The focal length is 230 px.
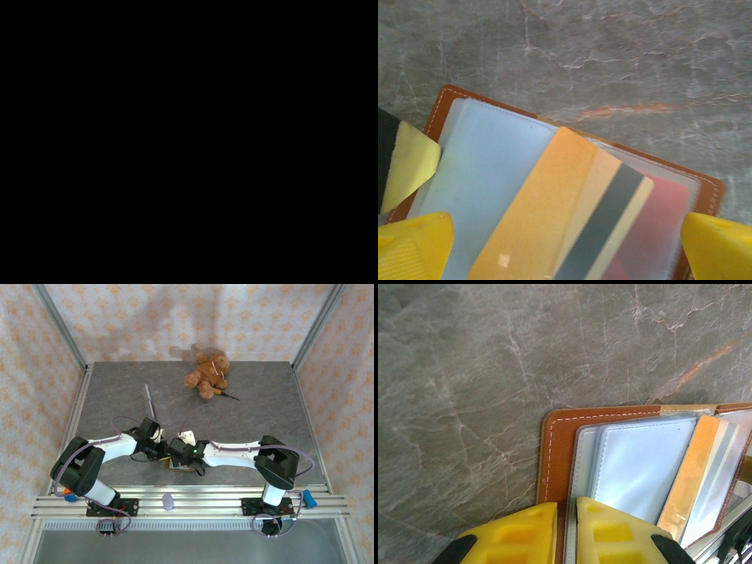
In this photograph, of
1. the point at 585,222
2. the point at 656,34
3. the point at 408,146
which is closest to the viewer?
the point at 408,146

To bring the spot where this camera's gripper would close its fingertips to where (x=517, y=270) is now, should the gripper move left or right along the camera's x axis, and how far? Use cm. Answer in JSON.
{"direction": "left", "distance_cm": 2.4}

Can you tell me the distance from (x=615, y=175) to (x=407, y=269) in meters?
0.09

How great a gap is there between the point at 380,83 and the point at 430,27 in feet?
0.14

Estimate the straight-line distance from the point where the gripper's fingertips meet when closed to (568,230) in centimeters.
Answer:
2.2

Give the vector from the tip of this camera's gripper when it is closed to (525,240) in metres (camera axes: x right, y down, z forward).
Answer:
(-0.021, 0.015, 0.018)

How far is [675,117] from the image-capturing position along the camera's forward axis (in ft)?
0.43

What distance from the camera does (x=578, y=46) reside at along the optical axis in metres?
0.13

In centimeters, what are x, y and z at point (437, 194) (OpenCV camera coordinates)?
(-6.9, 3.0, 11.9)

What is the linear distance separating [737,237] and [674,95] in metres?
0.08

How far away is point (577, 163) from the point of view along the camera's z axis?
11.3cm

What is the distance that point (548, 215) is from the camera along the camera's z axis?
112 millimetres

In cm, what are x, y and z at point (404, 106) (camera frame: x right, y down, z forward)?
(-9.4, -1.8, 13.0)

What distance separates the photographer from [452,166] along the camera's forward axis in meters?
0.12

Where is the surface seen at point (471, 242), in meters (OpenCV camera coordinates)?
(-0.049, 0.054, 0.116)

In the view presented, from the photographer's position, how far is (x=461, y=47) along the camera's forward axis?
0.13m

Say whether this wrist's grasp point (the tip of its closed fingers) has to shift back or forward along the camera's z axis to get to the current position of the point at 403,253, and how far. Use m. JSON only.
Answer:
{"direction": "back", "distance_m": 0.027}

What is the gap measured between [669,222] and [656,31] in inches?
4.36

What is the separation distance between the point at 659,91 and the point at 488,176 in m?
0.11

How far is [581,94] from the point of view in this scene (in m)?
0.13

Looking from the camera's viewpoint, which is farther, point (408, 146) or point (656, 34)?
point (656, 34)

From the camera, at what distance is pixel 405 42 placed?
0.434ft

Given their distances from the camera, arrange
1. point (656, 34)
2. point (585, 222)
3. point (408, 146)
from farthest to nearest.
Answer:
point (656, 34) → point (585, 222) → point (408, 146)

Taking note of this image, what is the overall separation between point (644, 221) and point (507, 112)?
95 mm

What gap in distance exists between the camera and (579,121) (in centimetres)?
13.1

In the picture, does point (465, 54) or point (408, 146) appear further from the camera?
point (465, 54)
